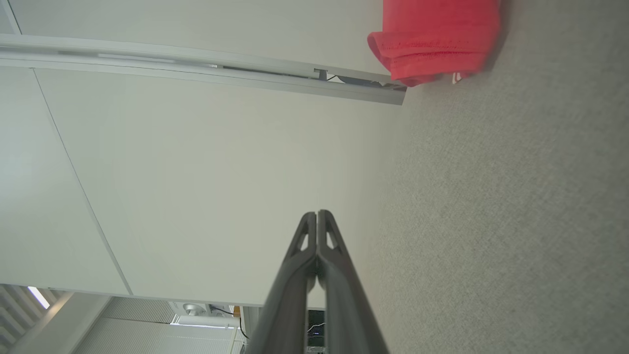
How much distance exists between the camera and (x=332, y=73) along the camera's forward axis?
0.62 metres

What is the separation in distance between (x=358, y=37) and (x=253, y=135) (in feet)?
1.24

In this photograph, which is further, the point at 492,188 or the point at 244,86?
the point at 244,86

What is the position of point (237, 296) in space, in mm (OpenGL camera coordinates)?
(-334, -527, -1058)

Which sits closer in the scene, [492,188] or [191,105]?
[492,188]

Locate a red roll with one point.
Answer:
(435,41)

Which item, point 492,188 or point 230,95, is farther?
point 230,95

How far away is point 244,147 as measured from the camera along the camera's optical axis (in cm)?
72.6

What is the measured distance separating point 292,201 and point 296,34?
490mm

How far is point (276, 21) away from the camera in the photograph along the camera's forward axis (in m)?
0.57

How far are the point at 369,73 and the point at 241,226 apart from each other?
65.2 centimetres

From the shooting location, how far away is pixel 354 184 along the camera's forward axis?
785 millimetres

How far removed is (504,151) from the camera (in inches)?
6.76

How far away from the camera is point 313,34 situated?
1.902 feet

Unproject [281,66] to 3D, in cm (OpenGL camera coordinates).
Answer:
(-8.2, 27.9, -61.8)

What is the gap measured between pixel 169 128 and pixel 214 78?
0.698 ft

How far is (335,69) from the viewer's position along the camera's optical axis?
0.62 m

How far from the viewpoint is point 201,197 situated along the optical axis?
81.1 cm
